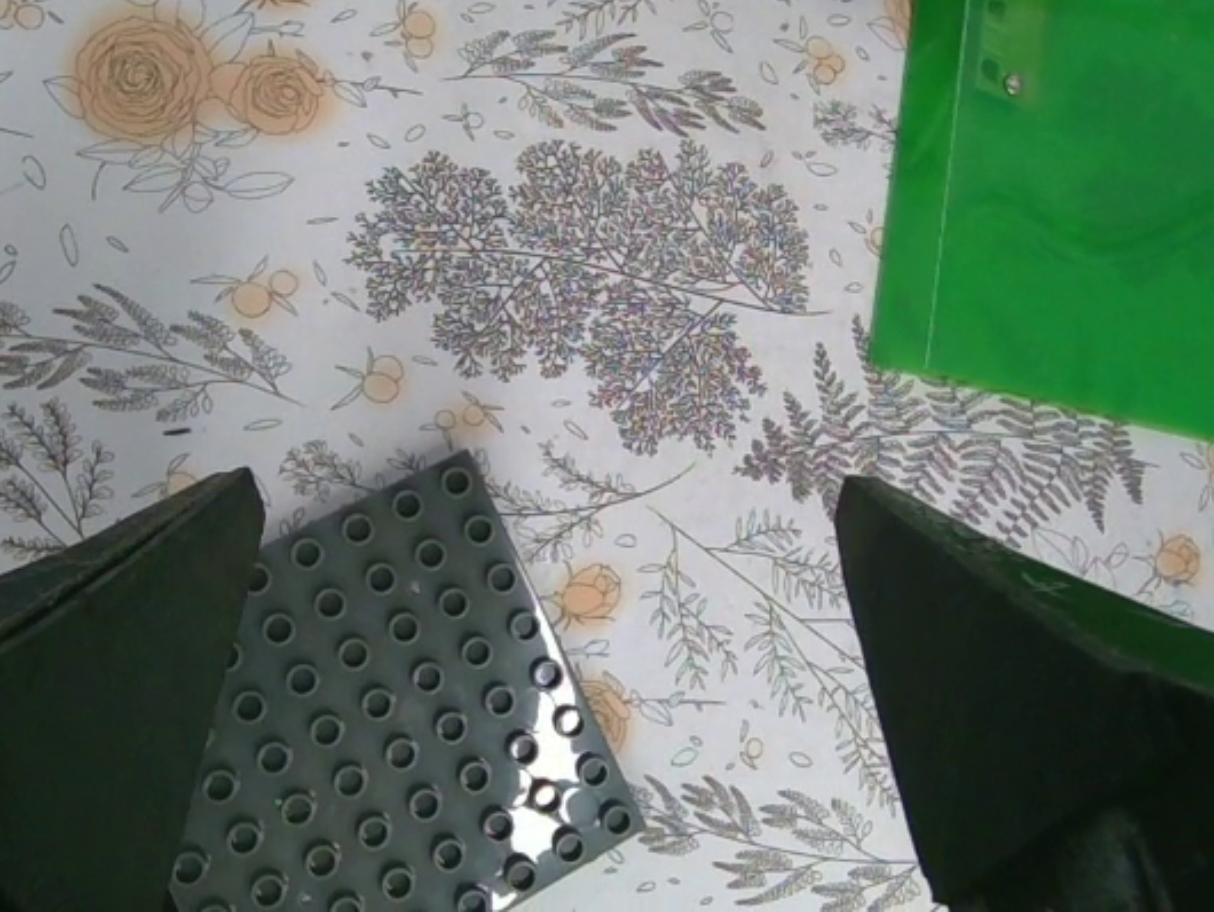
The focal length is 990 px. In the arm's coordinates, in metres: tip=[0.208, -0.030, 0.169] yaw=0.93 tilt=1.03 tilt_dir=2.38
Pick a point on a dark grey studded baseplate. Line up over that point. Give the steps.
Dark grey studded baseplate: at (408, 775)
Spot straight below the gripper: (449, 506)
Gap right in the image ≈ -0.011 m
Gap up in the image ≈ -0.078 m
Image right, in the arm's axes = (cos(yaw), sin(yaw)) = (cos(0.93), sin(0.93)) = (0.598, 0.802)
Image up, in the arm's axes = (-sin(yaw), cos(yaw)) = (-0.802, 0.598)
Move = gap right × image right + gap up × image up = -0.011 × (0.598, 0.802) + (-0.078) × (-0.802, 0.598) = (0.056, -0.055) m
Target = tip + move = (0.208, -0.030) + (0.056, -0.055) = (0.264, -0.085) m
Distance to move = √(0.056² + (-0.055)²) = 0.078 m
Lined up already (within 0.02 m)? 0.078 ≥ 0.02, so no
